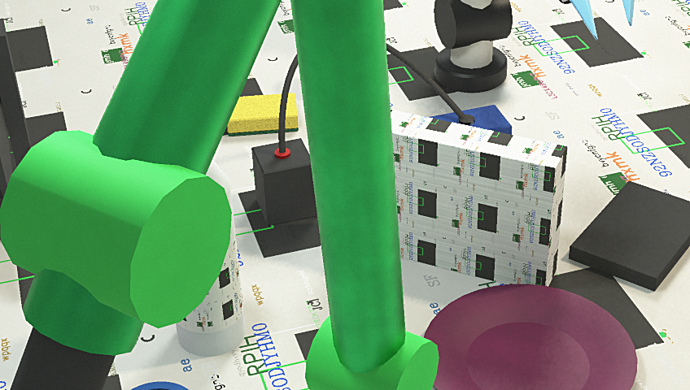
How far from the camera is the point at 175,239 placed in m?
0.698

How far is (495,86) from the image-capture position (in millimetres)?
2014

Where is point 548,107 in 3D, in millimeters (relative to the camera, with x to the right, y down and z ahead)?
(337, -145, 1965)

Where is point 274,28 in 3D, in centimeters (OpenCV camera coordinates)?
(-13.2, -31.4, 222.8)

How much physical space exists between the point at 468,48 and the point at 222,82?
129.1cm

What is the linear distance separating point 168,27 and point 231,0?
4.3 centimetres

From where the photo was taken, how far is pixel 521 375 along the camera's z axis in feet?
4.759

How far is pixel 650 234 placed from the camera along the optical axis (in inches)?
64.58

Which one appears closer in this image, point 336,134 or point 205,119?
point 205,119

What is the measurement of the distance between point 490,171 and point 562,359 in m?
0.251

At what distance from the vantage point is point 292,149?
5.618 ft

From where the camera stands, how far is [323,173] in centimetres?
102.8

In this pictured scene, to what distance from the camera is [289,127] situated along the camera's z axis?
6.304ft

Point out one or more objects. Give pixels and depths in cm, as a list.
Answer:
- sponge (262,115): 191.2 cm

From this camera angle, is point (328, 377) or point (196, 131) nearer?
point (196, 131)

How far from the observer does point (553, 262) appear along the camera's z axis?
158.9cm

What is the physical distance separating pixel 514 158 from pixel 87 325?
86.5 centimetres

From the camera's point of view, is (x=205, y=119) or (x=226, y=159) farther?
(x=226, y=159)
